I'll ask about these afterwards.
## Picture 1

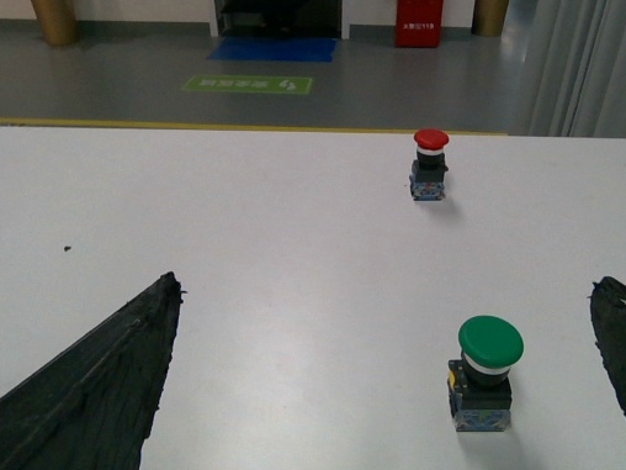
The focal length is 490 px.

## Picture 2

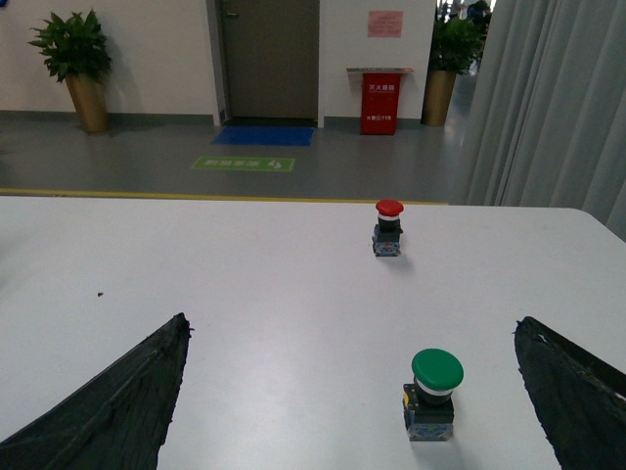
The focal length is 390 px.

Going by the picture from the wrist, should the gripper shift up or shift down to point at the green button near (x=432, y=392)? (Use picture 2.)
down
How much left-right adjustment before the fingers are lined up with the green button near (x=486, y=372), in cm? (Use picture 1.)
7.8cm right
